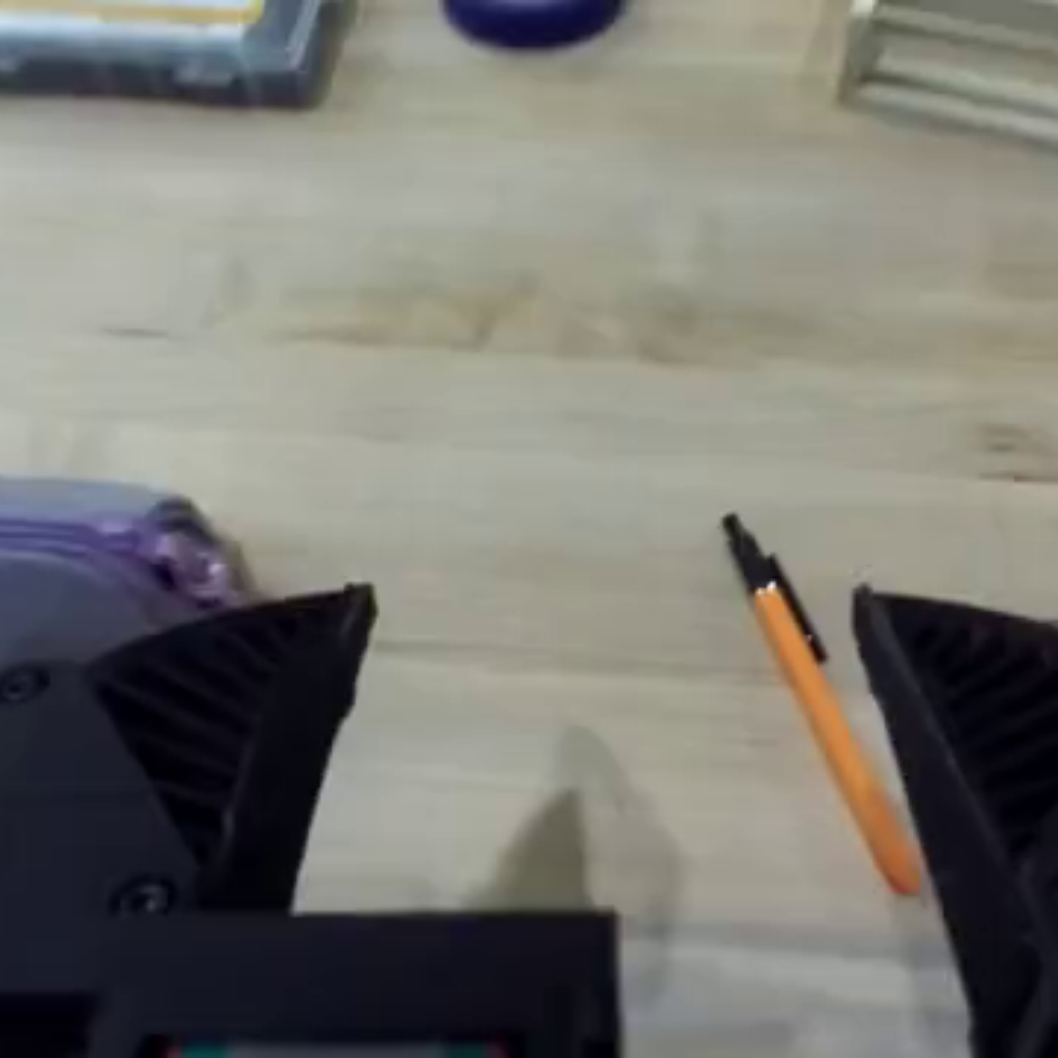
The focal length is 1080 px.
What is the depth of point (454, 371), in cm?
44.8
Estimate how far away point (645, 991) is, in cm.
34.0
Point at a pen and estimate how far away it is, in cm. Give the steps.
Location: (789, 633)
Edges: (732, 516), (915, 891)
Apparent size = √((915 − 732)² + (891 − 516)²) = 417 px
Actual size ≈ 14.4 cm
Distance = focal length × actual size ÷ apparent size = 1080 × 14.4 ÷ 417 = 37.3 cm
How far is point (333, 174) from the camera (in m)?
0.501
